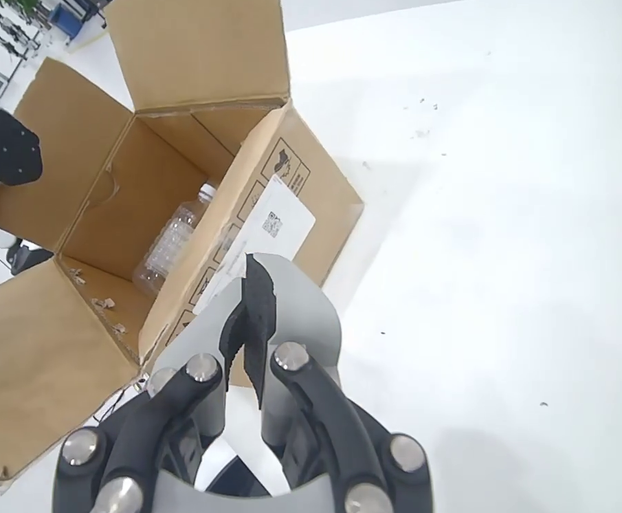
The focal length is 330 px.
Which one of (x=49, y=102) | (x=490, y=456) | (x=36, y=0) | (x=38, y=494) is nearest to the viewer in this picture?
(x=490, y=456)

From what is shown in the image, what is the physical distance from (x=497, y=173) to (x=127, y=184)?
0.411m

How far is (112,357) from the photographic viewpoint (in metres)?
0.238

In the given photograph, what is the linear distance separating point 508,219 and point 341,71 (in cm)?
32.0

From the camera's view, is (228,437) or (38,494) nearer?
(228,437)

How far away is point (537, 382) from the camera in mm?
253

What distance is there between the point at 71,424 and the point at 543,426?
1.103 feet

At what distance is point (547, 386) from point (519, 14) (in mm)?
378

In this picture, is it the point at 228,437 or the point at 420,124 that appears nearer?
the point at 228,437

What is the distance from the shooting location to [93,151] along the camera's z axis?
35.5cm

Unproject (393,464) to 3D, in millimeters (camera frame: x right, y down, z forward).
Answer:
(17, 42, 66)

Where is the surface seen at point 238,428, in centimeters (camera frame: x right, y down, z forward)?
(-8.1, 19.1, 34.4)

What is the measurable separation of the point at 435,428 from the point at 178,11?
0.401 metres

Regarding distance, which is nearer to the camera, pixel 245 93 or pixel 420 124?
pixel 245 93

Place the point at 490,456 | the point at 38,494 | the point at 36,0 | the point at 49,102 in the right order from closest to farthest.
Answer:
the point at 490,456
the point at 49,102
the point at 38,494
the point at 36,0

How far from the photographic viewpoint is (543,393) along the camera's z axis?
24.8 centimetres

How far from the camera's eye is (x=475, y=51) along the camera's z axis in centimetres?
39.2

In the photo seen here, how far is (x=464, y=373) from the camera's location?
27.6 centimetres

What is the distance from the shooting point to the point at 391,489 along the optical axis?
63 mm

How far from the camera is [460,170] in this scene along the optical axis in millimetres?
347

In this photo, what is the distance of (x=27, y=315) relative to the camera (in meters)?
0.296

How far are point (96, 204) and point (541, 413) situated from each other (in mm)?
484

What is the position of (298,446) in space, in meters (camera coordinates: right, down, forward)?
(-0.003, 0.046, 0.077)
